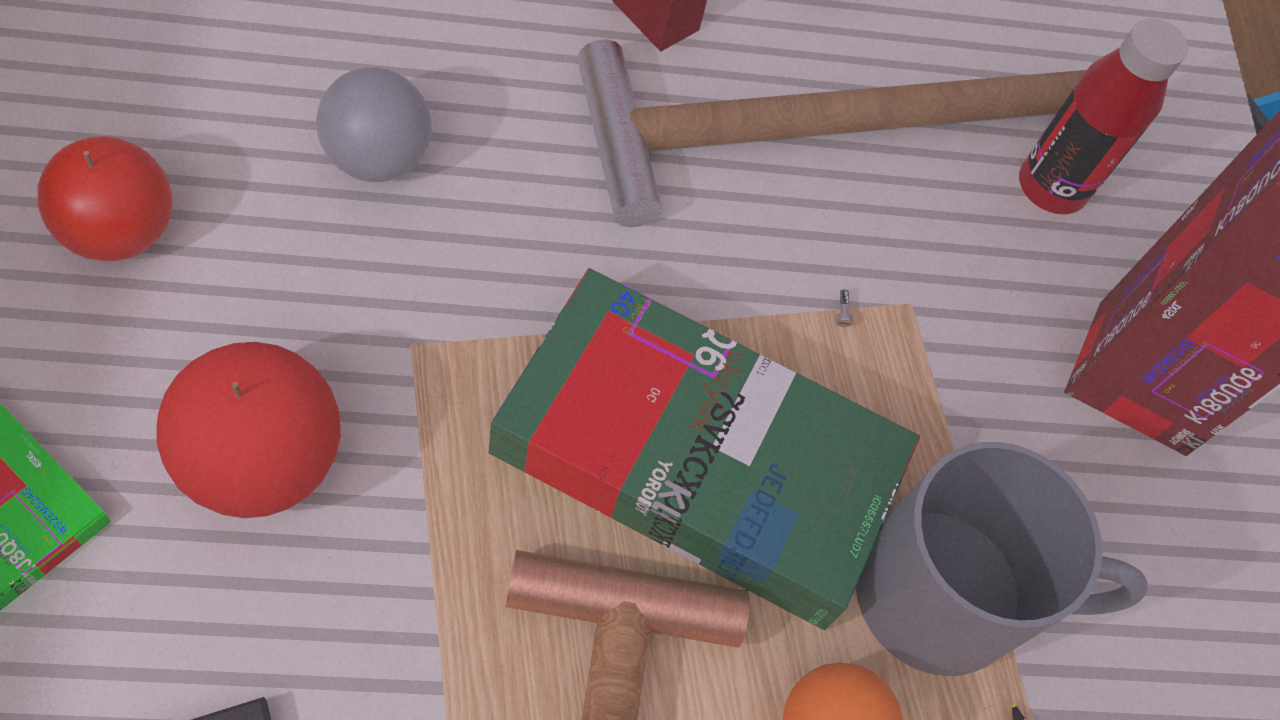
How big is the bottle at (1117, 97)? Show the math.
Physical span ~ 12.9 cm
Edge pixels: (1037, 205), (1172, 25)
Span in pixels = sqrt((1172 - 1037)**2 + (205 - 25)**2) = 225 px
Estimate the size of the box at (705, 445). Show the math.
Physical span ~ 18.4 cm
Edge pixels: (534, 355), (877, 536)
Span in pixels = sqrt((877 - 534)**2 + (536 - 355)**2) = 388 px
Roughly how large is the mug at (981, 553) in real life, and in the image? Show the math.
Physical span ~ 11.8 cm
Edge pixels: (859, 604), (1091, 508)
Span in pixels = sqrt((1091 - 859)**2 + (604 - 508)**2) = 251 px
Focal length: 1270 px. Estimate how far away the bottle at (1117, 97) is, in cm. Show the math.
Depth = focal length * physical span / span in pixels = 1270 * 12.9 / 225 = 72.8 cm
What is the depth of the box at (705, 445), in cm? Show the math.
Depth = focal length * physical span / span in pixels = 1270 * 18.4 / 388 = 60.2 cm
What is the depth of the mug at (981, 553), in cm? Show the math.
Depth = focal length * physical span / span in pixels = 1270 * 11.8 / 251 = 59.7 cm
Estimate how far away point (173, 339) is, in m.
0.631
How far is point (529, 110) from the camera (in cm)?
72.4
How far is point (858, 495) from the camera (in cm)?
60.0
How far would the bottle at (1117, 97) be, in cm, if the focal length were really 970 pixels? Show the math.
Depth = focal length * physical span / span in pixels = 970 * 12.9 / 225 = 55.6 cm
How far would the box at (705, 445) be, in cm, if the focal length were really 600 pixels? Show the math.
Depth = focal length * physical span / span in pixels = 600 * 18.4 / 388 = 28.5 cm
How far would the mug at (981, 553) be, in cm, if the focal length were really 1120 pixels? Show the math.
Depth = focal length * physical span / span in pixels = 1120 * 11.8 / 251 = 52.7 cm
